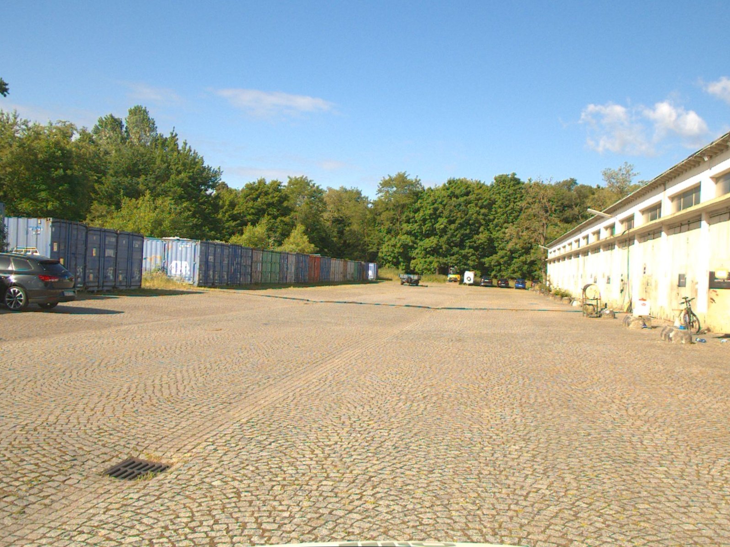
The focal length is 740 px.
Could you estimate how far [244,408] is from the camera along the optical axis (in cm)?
852

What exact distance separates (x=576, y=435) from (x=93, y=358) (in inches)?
301

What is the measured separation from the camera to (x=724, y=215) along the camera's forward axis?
2289 cm

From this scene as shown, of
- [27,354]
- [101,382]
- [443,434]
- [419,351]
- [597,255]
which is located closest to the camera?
[443,434]

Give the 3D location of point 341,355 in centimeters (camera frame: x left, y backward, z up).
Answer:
(46, -1420, -151)

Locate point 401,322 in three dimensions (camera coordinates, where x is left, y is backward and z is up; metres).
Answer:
(-1.21, -24.28, -1.55)

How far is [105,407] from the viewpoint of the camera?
25.8 ft

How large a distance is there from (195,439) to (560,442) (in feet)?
11.4

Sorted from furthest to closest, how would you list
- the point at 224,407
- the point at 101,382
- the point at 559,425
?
1. the point at 101,382
2. the point at 224,407
3. the point at 559,425

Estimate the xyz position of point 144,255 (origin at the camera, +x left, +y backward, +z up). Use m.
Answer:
(12.66, -42.24, 0.95)

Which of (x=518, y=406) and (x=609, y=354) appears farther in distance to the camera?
(x=609, y=354)

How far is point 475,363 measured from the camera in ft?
43.2

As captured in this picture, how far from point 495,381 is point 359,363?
281 cm

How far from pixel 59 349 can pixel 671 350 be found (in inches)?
497

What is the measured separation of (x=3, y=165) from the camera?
59.6 metres

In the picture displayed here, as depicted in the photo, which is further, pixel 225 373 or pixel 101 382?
pixel 225 373

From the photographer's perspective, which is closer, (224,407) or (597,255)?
(224,407)

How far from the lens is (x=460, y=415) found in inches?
327

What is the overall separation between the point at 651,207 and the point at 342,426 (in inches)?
1195

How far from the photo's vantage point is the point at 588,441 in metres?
7.14

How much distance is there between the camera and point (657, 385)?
1097cm

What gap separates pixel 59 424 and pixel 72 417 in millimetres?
290

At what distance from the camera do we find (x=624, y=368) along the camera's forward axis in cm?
1292
